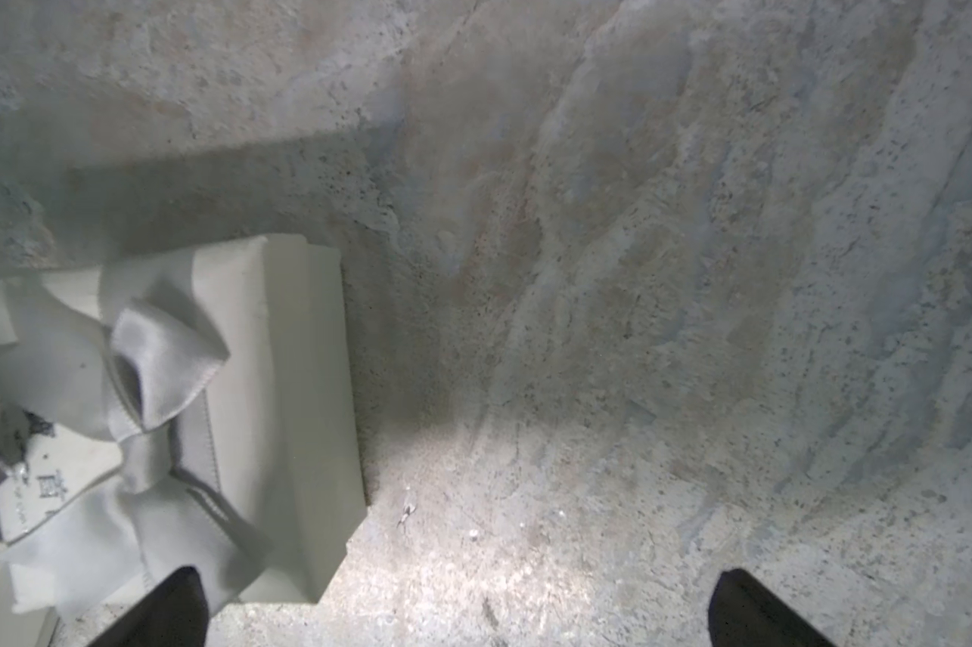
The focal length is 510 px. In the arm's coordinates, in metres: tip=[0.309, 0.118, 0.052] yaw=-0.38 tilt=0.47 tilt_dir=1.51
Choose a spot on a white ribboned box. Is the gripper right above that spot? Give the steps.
White ribboned box: pixel (265, 282)
Spot straight below the gripper: (481, 499)
Gap right in the picture ≈ -0.042 m
Gap up in the picture ≈ 0.056 m
Picture right, in the arm's axes = (cos(yaw), sin(yaw)) = (cos(-0.38), sin(-0.38)) = (0.929, -0.371)
Picture up, in the arm's axes = (-sin(yaw), cos(yaw)) = (0.371, 0.929)
Move = gap right × picture right + gap up × picture up = -0.042 × (0.929, -0.371) + 0.056 × (0.371, 0.929) = (-0.018, 0.068) m
New position = tip + move = (0.309, 0.118) + (-0.018, 0.068) = (0.291, 0.186) m
Length of the move = √((-0.018)² + 0.068²) = 0.070 m
Lined up (within 0.02 m)? 0.070 ≥ 0.02, so no
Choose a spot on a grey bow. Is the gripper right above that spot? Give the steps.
Grey bow: pixel (118, 382)
Spot straight below the gripper: (481, 499)
Gap right in the picture ≈ -0.065 m
Gap up in the picture ≈ 0.036 m
Picture right, in the arm's axes = (cos(yaw), sin(yaw)) = (cos(-0.38), sin(-0.38)) = (0.929, -0.371)
Picture up, in the arm's axes = (-sin(yaw), cos(yaw)) = (0.371, 0.929)
Move = gap right × picture right + gap up × picture up = -0.065 × (0.929, -0.371) + 0.036 × (0.371, 0.929) = (-0.047, 0.058) m
New position = tip + move = (0.309, 0.118) + (-0.047, 0.058) = (0.262, 0.176) m
Length of the move = √((-0.047)² + 0.058²) = 0.075 m
Lined up (within 0.02 m)? 0.075 ≥ 0.02, so no
